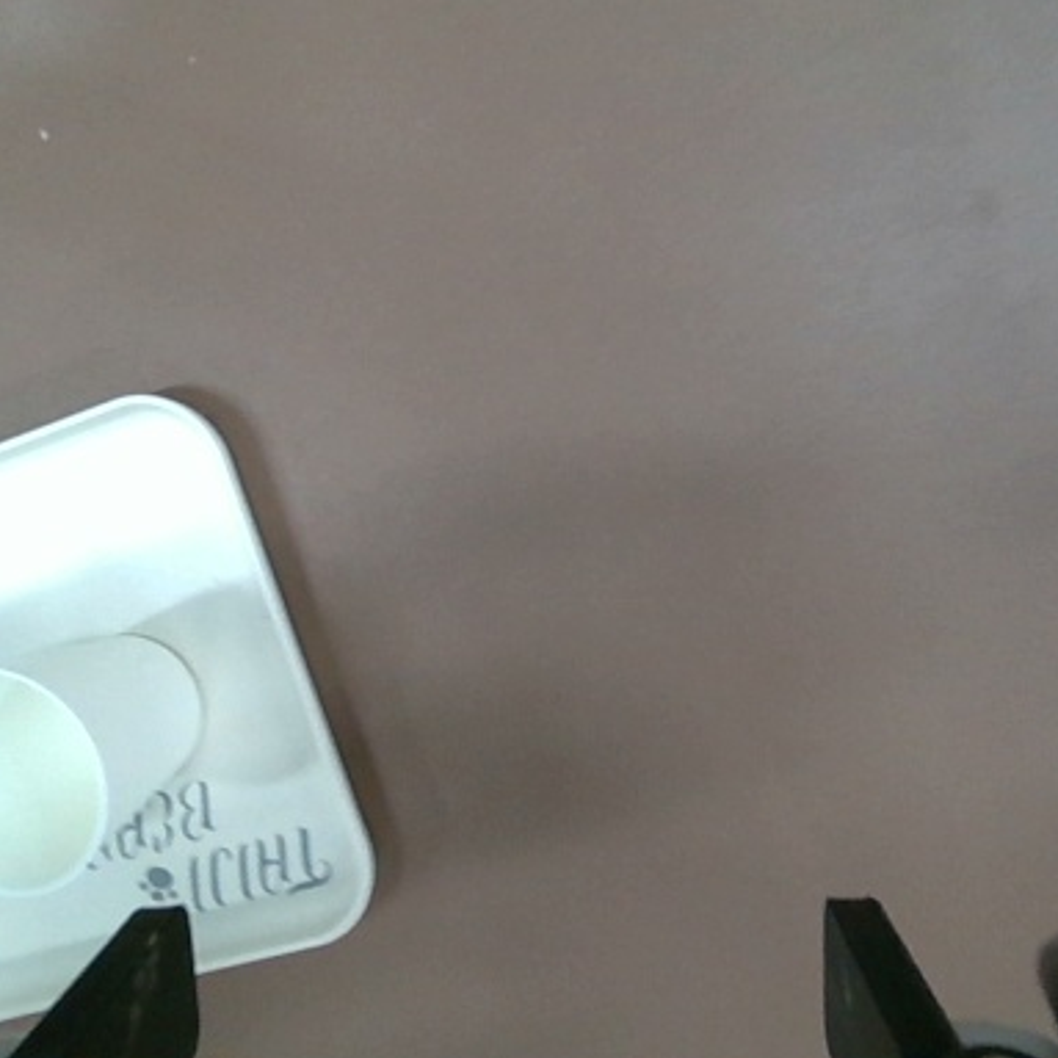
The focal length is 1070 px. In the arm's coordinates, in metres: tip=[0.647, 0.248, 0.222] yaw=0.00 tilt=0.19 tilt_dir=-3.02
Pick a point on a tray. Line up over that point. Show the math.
Tray: at (103, 523)
Going straight down, the gripper lands at: (660, 610)
Gap right in the image ≈ -0.213 m
Gap up in the image ≈ 0.029 m
Image right, in the arm's axes = (cos(yaw), sin(yaw)) = (cos(0.00), sin(0.00)) = (1.000, 0.000)
Image up, in the arm's axes = (-sin(yaw), cos(yaw)) = (0.000, 1.000)
Move = gap right * image right + gap up * image up = -0.213 * (1.000, 0.000) + 0.029 * (0.000, 1.000) = (-0.213, 0.029) m
Goal = tip + move = (0.647, 0.248) + (-0.213, 0.029) = (0.434, 0.277) m
Distance to move = sqrt((-0.213)^2 + 0.029^2) = 0.215 m
Lined up before the move (within 0.02 m)? 0.215 >= 0.02, so no
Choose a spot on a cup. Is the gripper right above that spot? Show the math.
Cup: at (40, 752)
Going straight down, the gripper lands at: (660, 610)
Gap right in the image ≈ -0.222 m
Gap up in the image ≈ -0.052 m
Image right, in the arm's axes = (cos(yaw), sin(yaw)) = (cos(0.00), sin(0.00)) = (1.000, 0.000)
Image up, in the arm's axes = (-sin(yaw), cos(yaw)) = (0.000, 1.000)
Move = gap right * image right + gap up * image up = -0.222 * (1.000, 0.000) + (-0.052) * (0.000, 1.000) = (-0.222, -0.052) m
Goal = tip + move = (0.647, 0.248) + (-0.222, -0.052) = (0.425, 0.196) m
Distance to move = sqrt((-0.222)^2 + (-0.052)^2) = 0.228 m
Lined up (within 0.02 m)? 0.228 >= 0.02, so no
